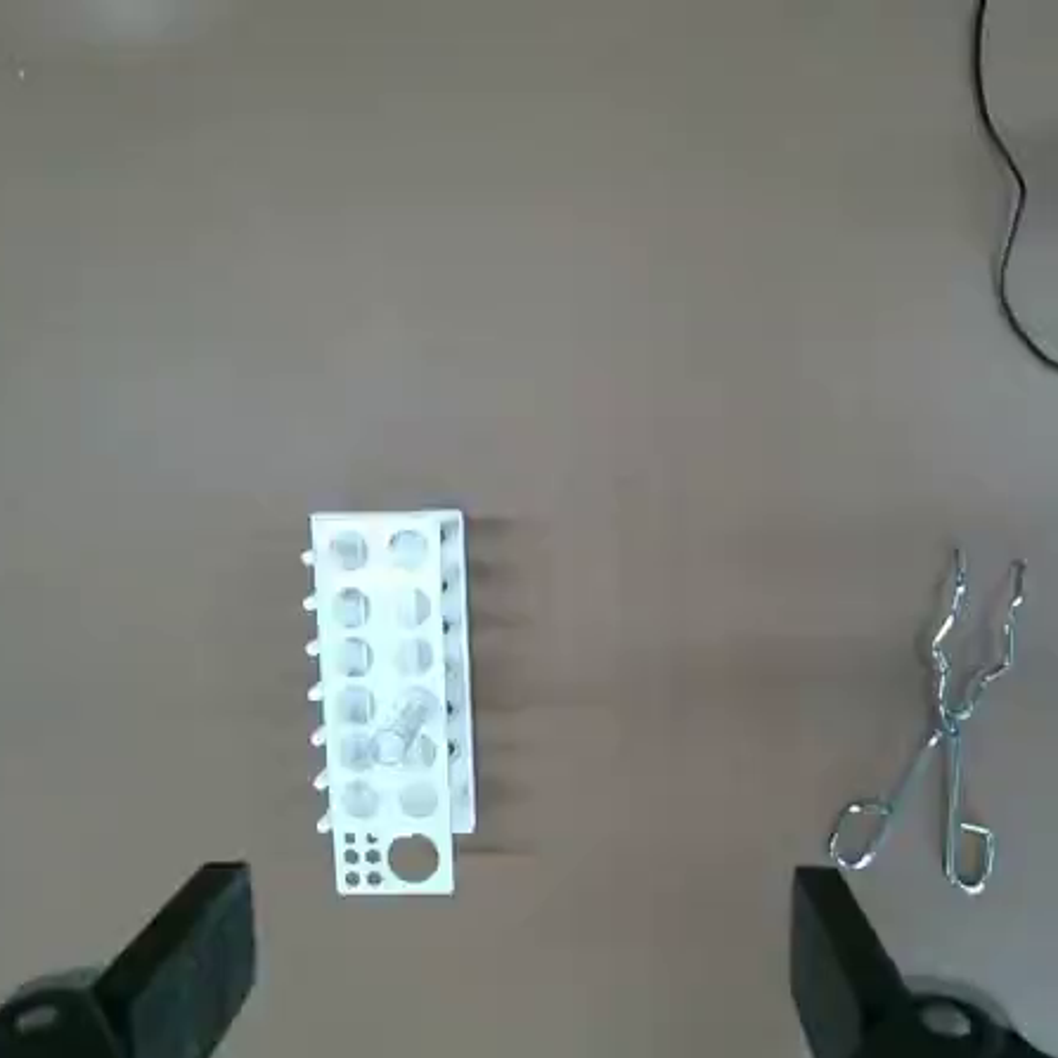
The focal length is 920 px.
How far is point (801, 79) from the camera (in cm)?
56.8
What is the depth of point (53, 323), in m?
0.599
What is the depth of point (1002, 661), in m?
0.609
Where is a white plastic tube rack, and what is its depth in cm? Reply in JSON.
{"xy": [391, 701], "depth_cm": 52.6}
